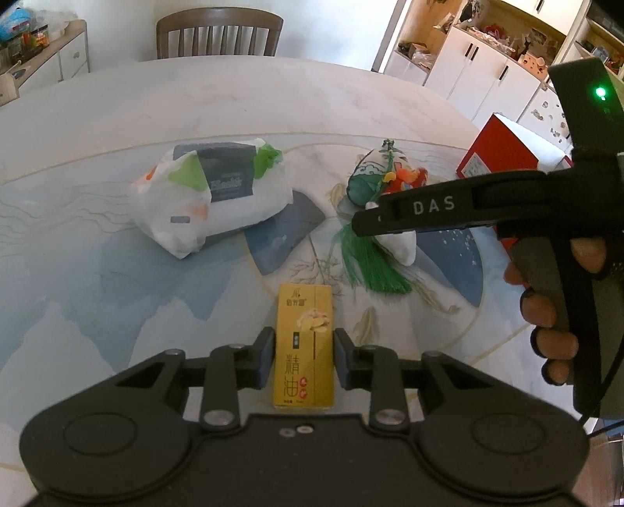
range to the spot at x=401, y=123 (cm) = 40.2
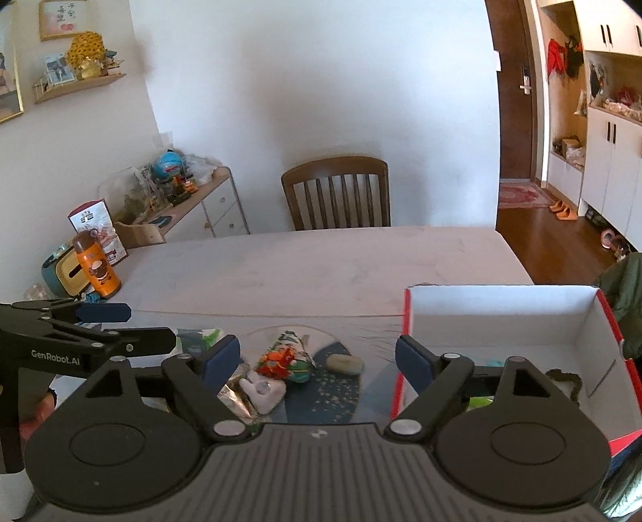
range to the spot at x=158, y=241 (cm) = 91.0
